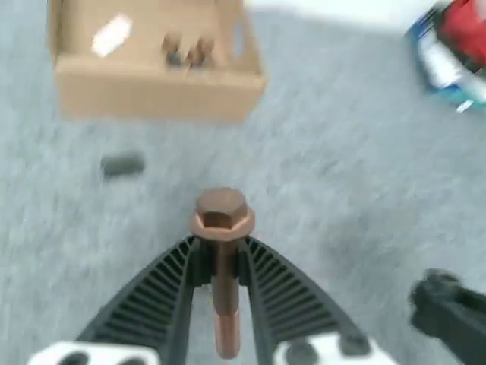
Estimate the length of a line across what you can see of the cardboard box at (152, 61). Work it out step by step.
Physical size ≈ 19.3 cm
Edge pixels: (52, 61), (259, 61)
Size in pixels = 259 - 52 = 207 px
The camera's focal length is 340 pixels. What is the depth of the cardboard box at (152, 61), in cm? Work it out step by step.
Depth = focal length · physical size / size in pixels = 340 · 19.3 / 207 = 31.7 cm
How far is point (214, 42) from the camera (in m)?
0.43
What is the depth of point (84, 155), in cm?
31.6
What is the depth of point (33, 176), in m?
0.29
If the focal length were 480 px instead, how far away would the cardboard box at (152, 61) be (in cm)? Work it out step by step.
Depth = focal length · physical size / size in pixels = 480 · 19.3 / 207 = 44.8 cm
